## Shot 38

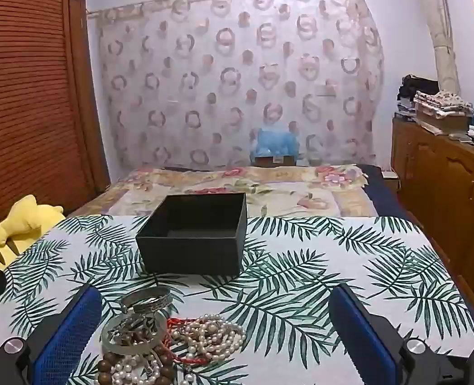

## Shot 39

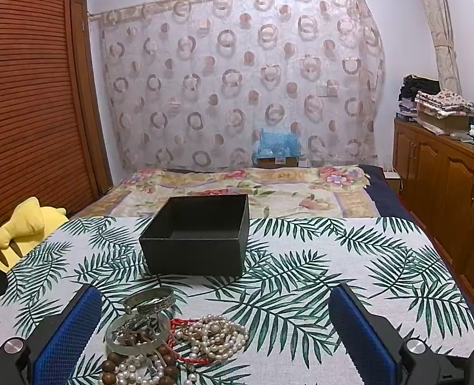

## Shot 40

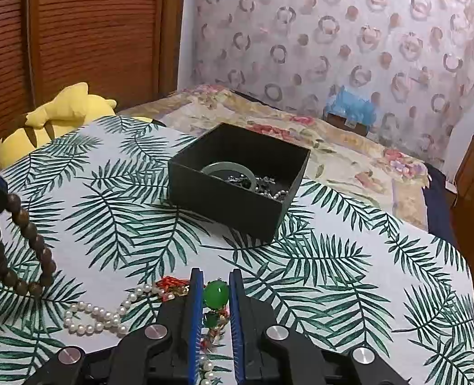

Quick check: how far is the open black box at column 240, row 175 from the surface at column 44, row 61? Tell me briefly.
Straight line: 0.92 metres.
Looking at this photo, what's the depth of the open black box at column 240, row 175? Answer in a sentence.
It's 0.36 metres away.
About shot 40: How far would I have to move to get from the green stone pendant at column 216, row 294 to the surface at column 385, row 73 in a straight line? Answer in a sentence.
That's roughly 2.12 metres.
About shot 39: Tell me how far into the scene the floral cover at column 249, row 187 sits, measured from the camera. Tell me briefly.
About 1.41 metres from the camera.
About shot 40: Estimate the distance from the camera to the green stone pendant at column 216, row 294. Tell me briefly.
Estimated at 0.11 metres.
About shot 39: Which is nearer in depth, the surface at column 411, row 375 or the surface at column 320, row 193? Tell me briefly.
Looks like the surface at column 411, row 375.
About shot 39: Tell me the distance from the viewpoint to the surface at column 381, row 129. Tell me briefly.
About 2.03 metres.
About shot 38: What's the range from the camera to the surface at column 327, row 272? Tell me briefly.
Somewhere near 0.33 metres.
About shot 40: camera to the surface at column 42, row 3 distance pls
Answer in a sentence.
It's roughly 0.62 metres from the lens.
